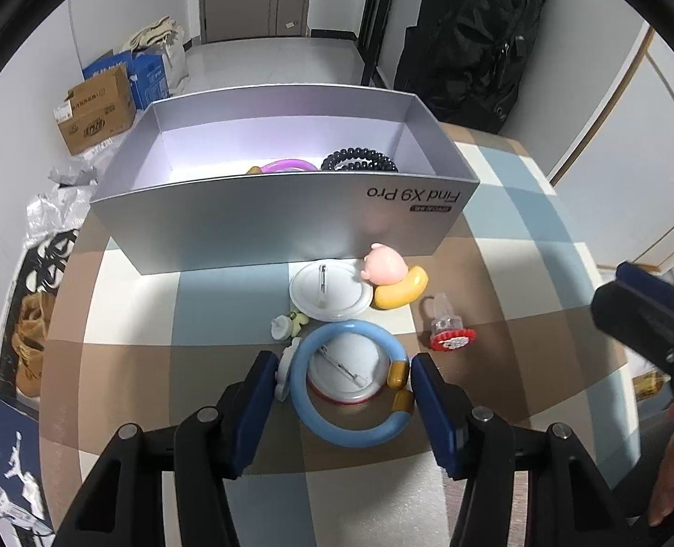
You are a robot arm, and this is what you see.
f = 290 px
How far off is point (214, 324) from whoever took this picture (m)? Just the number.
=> 0.134
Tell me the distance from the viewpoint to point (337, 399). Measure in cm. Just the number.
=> 12.1
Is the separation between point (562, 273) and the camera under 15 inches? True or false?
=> True.
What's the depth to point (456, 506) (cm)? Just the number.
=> 9.6
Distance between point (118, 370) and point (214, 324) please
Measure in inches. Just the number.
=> 2.4
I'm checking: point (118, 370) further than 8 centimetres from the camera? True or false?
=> True.
